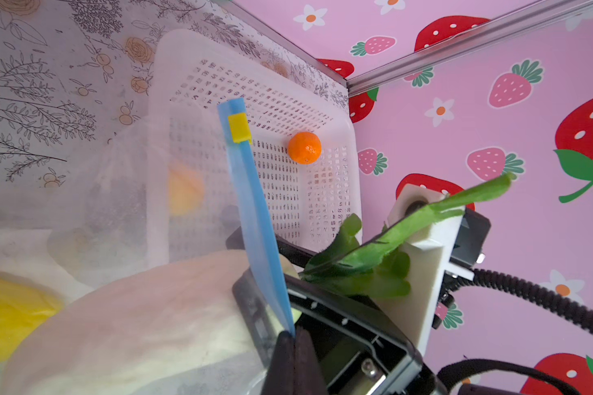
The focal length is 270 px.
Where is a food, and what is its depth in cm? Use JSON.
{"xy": [304, 148], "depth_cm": 46.9}
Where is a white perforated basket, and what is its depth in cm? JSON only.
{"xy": [204, 75], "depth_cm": 30.3}
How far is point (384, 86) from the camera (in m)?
0.720
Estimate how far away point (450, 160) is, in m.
0.612
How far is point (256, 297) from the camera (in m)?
0.110
